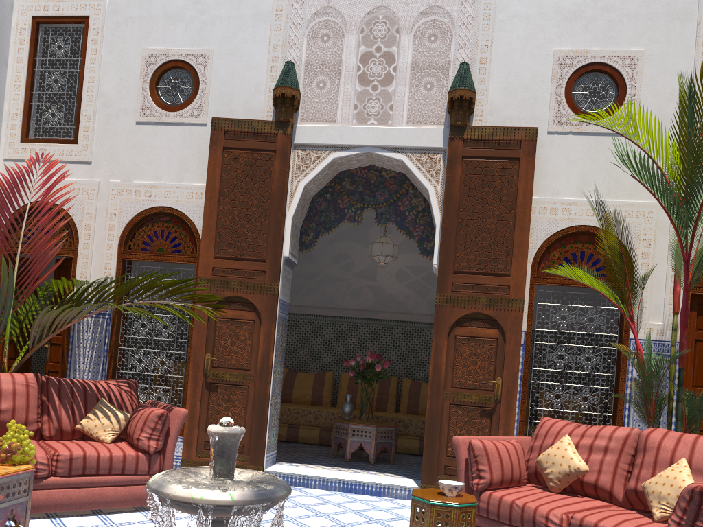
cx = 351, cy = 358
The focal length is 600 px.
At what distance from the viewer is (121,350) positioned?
4493 mm

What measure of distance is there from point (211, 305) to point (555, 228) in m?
2.28

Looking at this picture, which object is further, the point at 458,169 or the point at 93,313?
the point at 458,169

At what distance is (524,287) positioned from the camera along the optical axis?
3.92 meters

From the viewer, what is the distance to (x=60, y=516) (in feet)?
9.88

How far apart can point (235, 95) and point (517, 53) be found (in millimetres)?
1977

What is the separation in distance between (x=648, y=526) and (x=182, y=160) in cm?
376

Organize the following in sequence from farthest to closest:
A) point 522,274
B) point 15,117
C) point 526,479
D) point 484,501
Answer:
1. point 15,117
2. point 522,274
3. point 526,479
4. point 484,501

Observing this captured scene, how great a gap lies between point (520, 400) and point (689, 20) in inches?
106

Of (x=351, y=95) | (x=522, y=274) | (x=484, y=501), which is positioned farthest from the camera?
(x=351, y=95)

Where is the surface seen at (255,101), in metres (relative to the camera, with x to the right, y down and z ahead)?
(-0.69, -1.84, 4.30)

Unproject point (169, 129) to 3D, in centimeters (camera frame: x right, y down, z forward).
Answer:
(-133, -167, 439)

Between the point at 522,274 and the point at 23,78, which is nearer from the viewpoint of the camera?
the point at 522,274

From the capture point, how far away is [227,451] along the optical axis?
171cm

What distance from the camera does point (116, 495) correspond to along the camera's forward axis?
313 cm

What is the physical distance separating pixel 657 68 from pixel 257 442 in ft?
11.9

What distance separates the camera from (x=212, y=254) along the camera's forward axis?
4.19 metres

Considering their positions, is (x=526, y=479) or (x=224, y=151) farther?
(x=224, y=151)

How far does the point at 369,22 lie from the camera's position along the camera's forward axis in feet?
13.7

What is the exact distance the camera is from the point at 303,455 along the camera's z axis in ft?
16.6

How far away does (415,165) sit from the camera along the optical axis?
13.5ft

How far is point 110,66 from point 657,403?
14.3 feet

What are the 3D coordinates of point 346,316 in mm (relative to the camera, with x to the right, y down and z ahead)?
(-56, -451, 6492)
